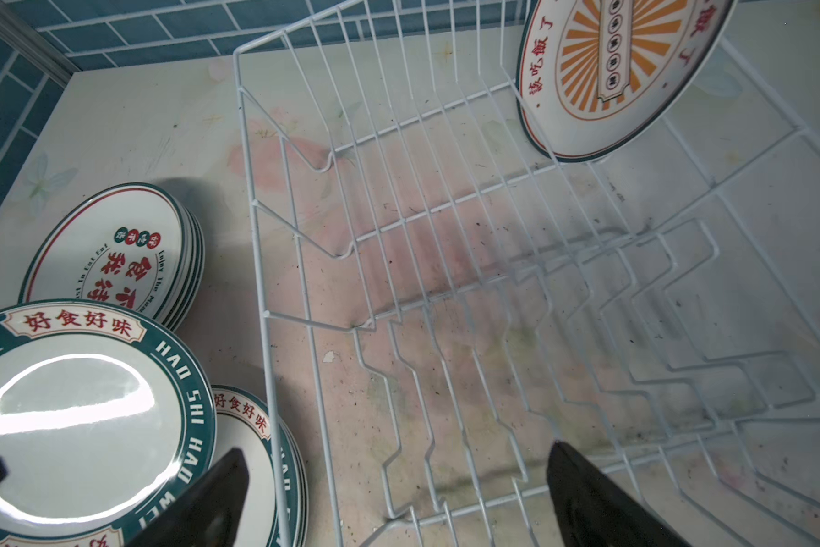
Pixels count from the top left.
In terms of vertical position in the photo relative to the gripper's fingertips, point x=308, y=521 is further down.
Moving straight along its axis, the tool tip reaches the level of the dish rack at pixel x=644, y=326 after 0.152m.
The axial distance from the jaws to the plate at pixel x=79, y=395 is 0.101m.
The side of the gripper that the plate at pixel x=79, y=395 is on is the left.
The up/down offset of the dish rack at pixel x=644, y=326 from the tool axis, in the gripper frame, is 0.056m down.
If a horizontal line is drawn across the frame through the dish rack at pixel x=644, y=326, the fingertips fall below it.
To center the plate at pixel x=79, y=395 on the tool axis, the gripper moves 0.218m left and 0.074m down.
